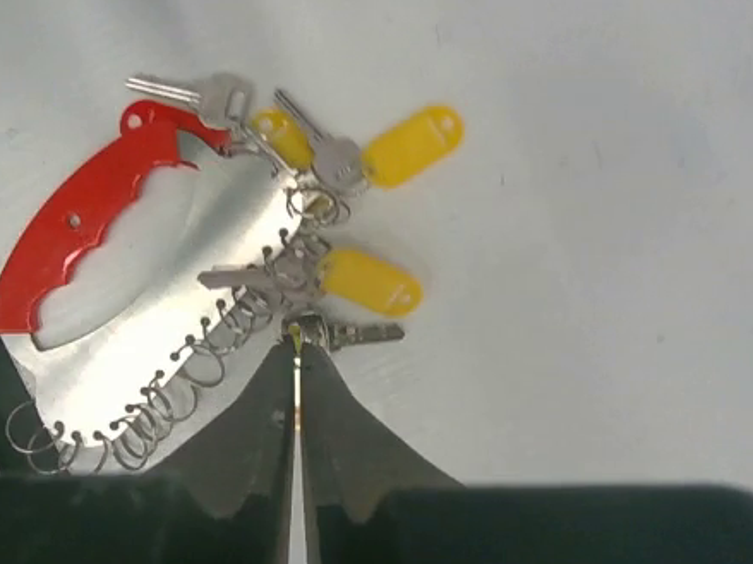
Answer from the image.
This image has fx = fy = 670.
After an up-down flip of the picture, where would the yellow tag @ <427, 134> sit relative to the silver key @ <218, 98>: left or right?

right

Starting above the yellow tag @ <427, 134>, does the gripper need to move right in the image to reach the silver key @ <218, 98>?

no

